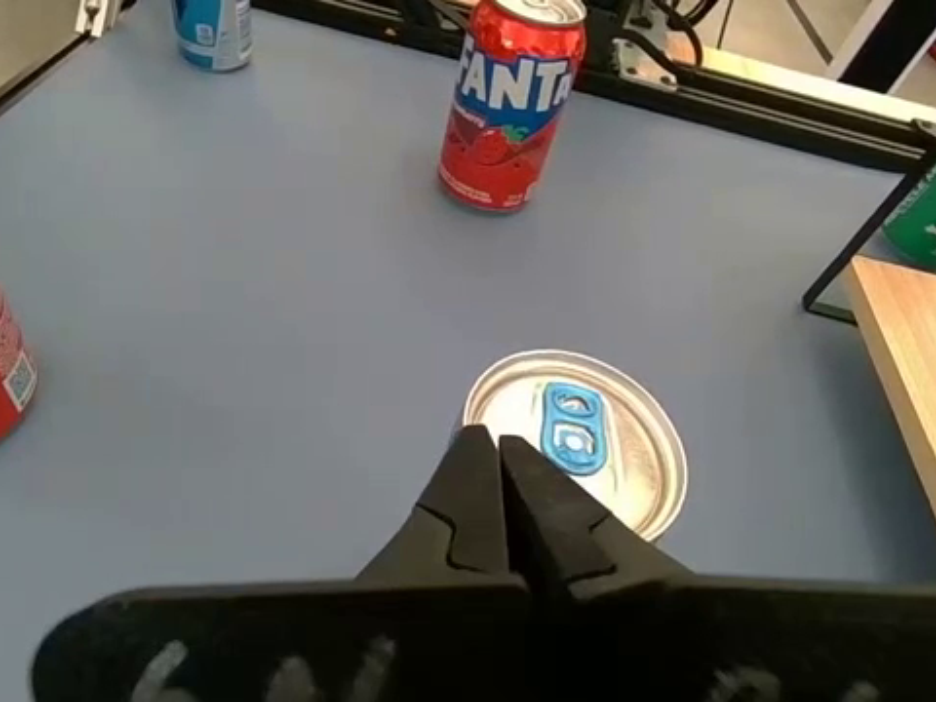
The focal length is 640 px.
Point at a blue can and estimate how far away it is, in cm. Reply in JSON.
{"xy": [207, 38], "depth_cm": 44.2}
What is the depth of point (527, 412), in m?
0.145
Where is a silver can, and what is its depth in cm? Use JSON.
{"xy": [554, 398], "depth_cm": 14.8}
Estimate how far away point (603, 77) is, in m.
0.532
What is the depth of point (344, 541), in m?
0.255
